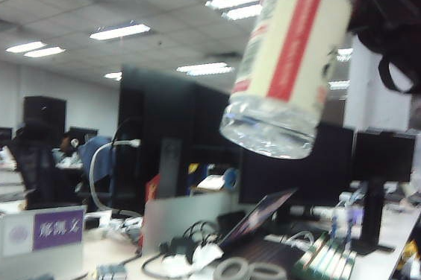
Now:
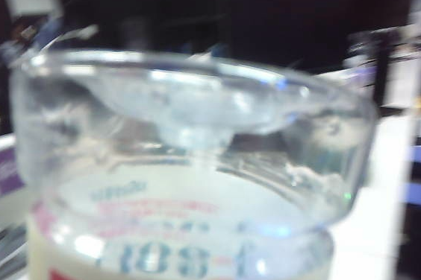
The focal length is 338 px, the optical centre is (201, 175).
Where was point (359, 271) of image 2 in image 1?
out of view
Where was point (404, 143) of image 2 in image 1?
[389, 276]
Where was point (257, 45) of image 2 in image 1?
[264, 175]
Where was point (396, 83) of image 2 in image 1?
[391, 229]
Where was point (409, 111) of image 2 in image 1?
[398, 251]
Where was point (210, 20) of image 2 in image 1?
[229, 152]
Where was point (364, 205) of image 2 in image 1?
out of view
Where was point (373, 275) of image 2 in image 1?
out of view
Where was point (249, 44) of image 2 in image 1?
[258, 173]
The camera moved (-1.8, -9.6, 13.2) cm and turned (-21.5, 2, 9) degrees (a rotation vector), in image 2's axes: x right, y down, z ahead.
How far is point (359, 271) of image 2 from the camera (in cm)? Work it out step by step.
Same point in image 1: out of view, so can't triangulate
Depth ≈ 48.2 cm
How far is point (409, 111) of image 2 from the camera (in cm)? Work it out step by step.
Same point in image 1: (398, 251)
Lens distortion: small
Corrected for the turn = (398, 251) rotated by (21.5, -2, -9) degrees = (382, 92)
Disparity in x = 382 − 409 = -27 px
Pixels from centre = 382 − 201 = 181 px
Depth = (focal length × move right − pixels from centre × move ahead) / disparity = (338 × (-1.8) − 181 × 13.2) / (-27) = (-608.4 − 2389.2) / (-27) = -2997.6 / (-27) = 111.0 cm
